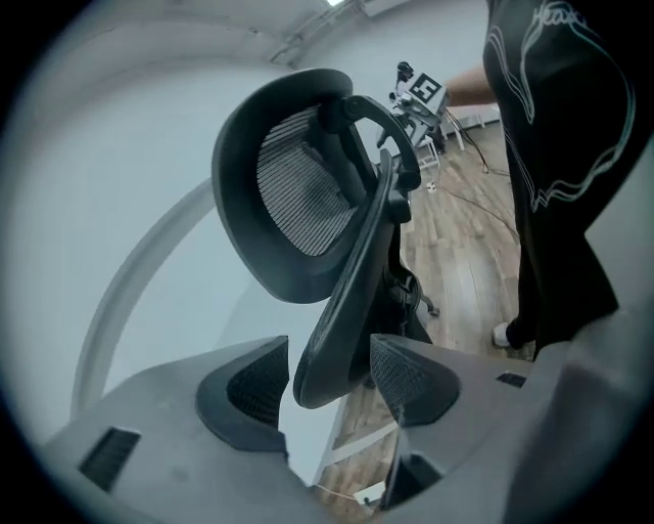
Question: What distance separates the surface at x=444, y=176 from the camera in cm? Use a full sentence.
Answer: The surface at x=444, y=176 sits 160.9 centimetres from the camera.

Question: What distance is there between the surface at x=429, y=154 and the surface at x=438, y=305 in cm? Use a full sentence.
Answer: The actual distance between the surface at x=429, y=154 and the surface at x=438, y=305 is close to 258.7 centimetres.

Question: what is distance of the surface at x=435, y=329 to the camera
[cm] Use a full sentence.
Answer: In camera coordinates, the surface at x=435, y=329 has a depth of 81.5 centimetres.

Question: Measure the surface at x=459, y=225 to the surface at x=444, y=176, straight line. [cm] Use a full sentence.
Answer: The distance separating the surface at x=459, y=225 and the surface at x=444, y=176 is roughly 101.2 centimetres.

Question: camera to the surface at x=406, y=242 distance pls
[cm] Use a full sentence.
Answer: The surface at x=406, y=242 lies at roughly 141.8 centimetres from the camera.

